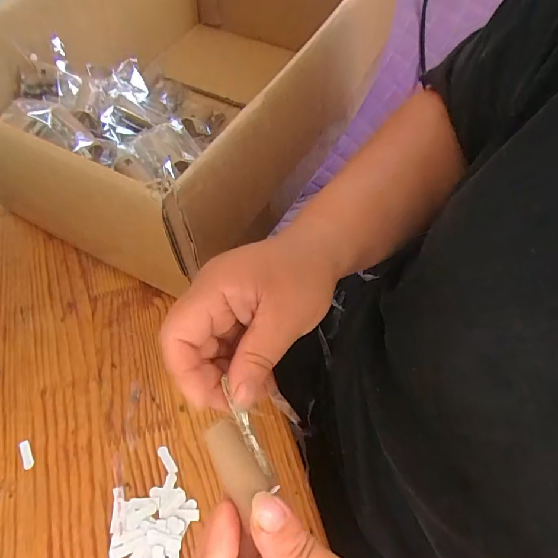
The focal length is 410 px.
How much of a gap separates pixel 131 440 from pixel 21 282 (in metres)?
0.20

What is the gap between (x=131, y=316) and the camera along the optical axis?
36.8cm

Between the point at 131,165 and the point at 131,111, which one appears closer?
the point at 131,165

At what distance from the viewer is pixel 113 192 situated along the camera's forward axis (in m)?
0.26

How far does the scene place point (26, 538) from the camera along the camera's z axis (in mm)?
278

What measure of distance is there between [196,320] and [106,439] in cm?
18.1

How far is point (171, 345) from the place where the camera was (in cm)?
19.9

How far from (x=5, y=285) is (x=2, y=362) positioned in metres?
0.08

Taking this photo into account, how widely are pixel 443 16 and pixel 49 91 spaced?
57.8 centimetres

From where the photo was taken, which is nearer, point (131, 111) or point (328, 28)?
point (328, 28)

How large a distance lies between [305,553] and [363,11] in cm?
42.9

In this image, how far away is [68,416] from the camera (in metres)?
0.32

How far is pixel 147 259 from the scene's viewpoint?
1.051 feet

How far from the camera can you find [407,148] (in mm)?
318

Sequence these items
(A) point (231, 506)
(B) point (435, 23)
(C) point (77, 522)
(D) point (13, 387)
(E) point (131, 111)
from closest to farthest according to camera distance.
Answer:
(A) point (231, 506), (C) point (77, 522), (D) point (13, 387), (E) point (131, 111), (B) point (435, 23)

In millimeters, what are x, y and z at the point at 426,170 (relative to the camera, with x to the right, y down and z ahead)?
(108, -79, 310)

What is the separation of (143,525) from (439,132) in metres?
0.36

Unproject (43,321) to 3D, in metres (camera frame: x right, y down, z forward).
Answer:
(-0.217, 0.039, 0.364)

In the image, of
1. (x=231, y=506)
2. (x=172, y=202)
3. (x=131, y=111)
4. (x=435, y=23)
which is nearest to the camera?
(x=231, y=506)

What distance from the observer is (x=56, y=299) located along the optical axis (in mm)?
375

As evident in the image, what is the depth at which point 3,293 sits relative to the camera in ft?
1.25

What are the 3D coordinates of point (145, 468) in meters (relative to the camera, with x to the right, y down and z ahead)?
(-0.102, 0.145, 0.301)
